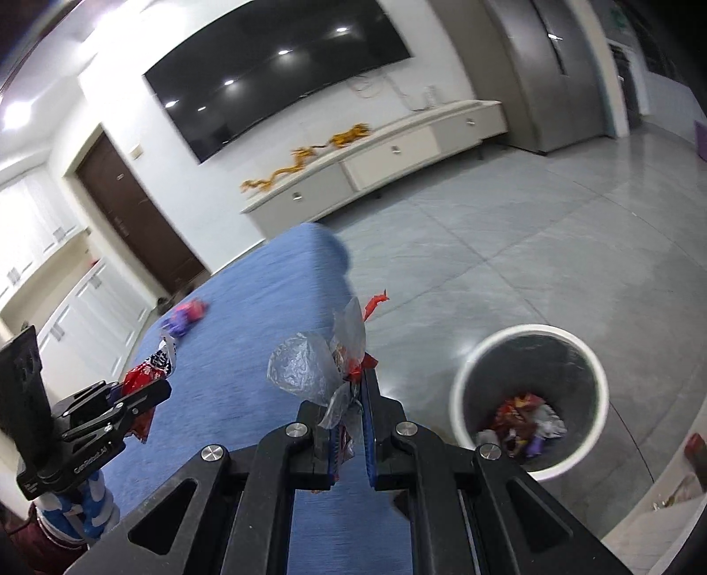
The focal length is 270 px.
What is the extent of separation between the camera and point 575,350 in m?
0.301

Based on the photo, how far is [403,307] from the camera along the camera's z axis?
0.897 m

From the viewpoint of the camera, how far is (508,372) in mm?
413

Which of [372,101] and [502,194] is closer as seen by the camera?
[502,194]

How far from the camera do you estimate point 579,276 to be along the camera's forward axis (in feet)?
2.031

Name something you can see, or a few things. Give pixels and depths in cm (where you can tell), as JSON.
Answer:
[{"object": "grey floor", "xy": [530, 248], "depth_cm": 79.4}, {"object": "white trash bin", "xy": [469, 398], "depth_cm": 38.0}, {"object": "clear plastic wrapper", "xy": [309, 367]}]

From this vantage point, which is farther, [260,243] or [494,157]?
[260,243]

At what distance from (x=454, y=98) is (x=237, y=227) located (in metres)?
1.818

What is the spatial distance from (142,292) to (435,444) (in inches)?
120.01

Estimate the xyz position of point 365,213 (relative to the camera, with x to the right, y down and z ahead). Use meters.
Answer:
(0.099, -0.565, 1.562)

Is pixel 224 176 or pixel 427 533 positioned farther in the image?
pixel 224 176

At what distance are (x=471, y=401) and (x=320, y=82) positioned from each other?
1.744m

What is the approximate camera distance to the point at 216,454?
64mm

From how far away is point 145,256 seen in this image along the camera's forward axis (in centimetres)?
219.5

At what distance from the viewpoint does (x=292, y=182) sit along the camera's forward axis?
1.375 metres

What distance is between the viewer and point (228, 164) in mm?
1456

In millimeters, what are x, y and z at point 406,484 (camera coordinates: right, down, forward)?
(17, 52, 67)

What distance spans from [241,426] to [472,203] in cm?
131.5
